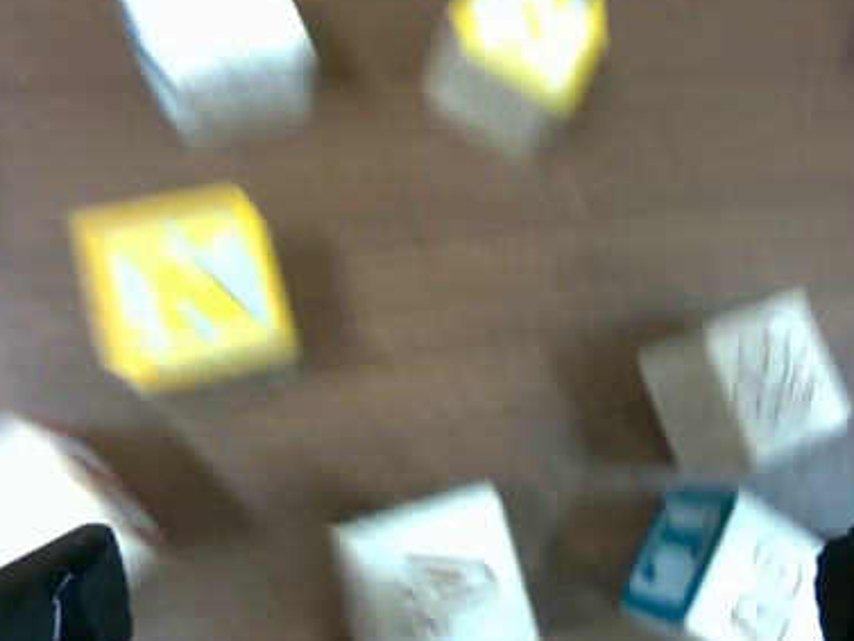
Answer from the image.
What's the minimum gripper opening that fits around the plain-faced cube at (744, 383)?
1.6 in
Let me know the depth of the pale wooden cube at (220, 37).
5.7 in
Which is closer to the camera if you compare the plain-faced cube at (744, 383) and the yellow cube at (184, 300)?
the yellow cube
